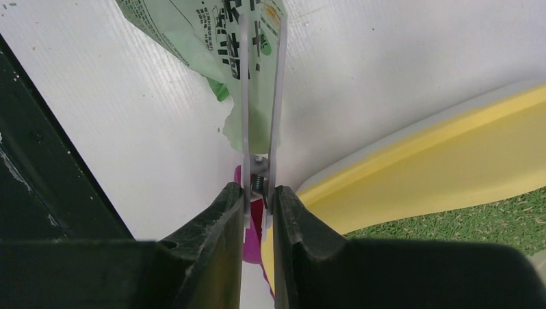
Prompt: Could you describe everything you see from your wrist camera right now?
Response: My gripper reaches over a plain white surface, with a crumpled pale green plastic bag with dark printing beyond it and a magenta object partly hidden behind my fingers. A yellow item with a pale rim runs along the right side, next to a green, grass-like texture. A dark area with a straight edge fills the left side.

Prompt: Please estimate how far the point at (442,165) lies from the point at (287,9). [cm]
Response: The point at (287,9) lies at a distance from the point at (442,165) of about 19.5 centimeters.

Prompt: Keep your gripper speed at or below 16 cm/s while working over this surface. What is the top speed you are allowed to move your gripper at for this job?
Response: I may move it at up to 16 cm/s.

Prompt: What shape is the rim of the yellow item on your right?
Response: It is a long, gently curving edge.

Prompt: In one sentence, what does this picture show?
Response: It shows a gripper above a white surface with a printed plastic bag, a magenta object and a yellow item around it.

